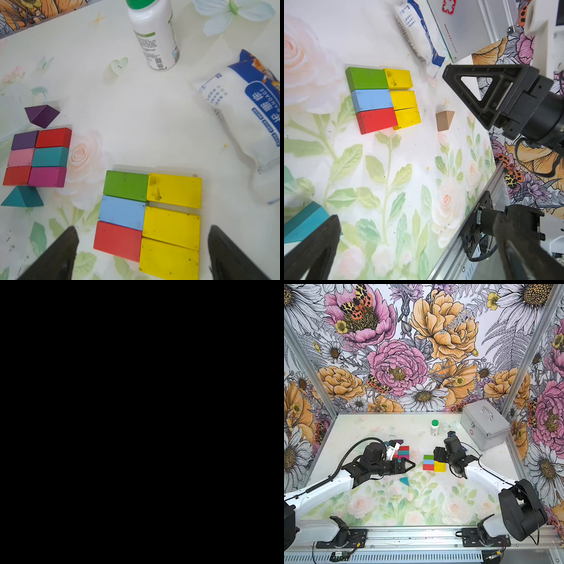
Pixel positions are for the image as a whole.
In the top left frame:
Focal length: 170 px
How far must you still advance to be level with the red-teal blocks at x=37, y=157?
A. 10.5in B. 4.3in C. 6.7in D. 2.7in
C.
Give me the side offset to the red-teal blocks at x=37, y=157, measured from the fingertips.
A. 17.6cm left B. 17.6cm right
A.
